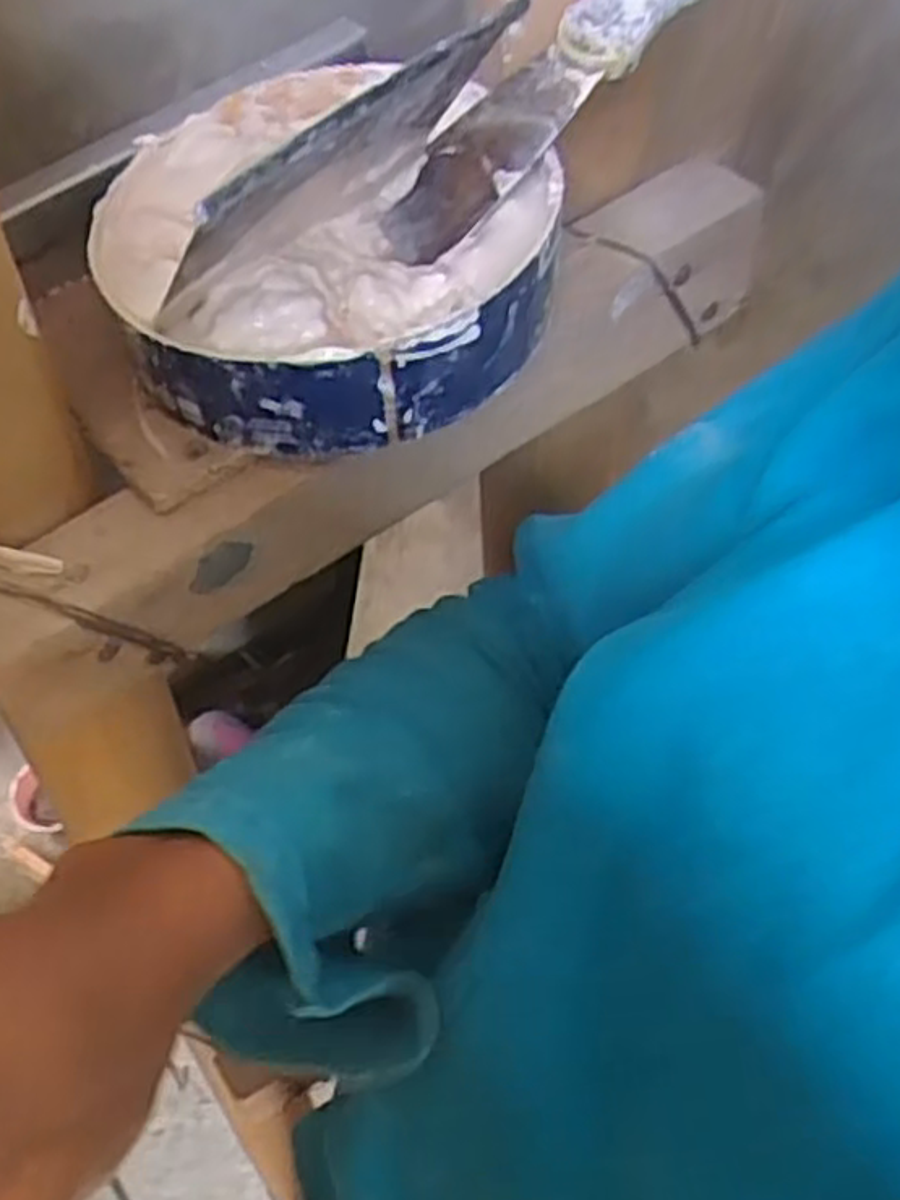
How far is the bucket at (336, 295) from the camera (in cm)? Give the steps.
Edges: (86, 260), (557, 260)
True size ≈ 15.2 cm
Size in pixels = 557 − 86 = 471 px
Focal length ≈ 1070 px
Distance = focal length × true size ÷ size in pixels = 1070 × 15.2 ÷ 471 = 34.5 cm
